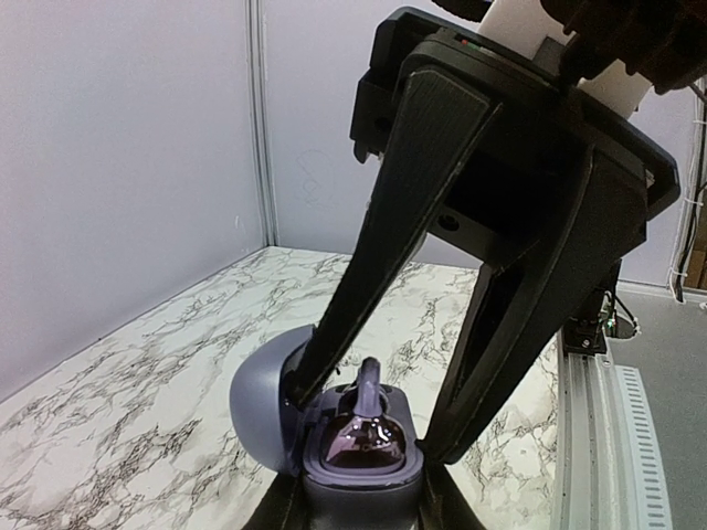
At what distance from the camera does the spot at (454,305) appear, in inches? 24.4
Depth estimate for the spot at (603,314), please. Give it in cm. 51.4
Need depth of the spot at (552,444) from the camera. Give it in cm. 32.3
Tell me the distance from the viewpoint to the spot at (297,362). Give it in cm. 8.1
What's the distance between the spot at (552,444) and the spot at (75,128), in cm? 82.9
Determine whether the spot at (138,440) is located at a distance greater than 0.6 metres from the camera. No
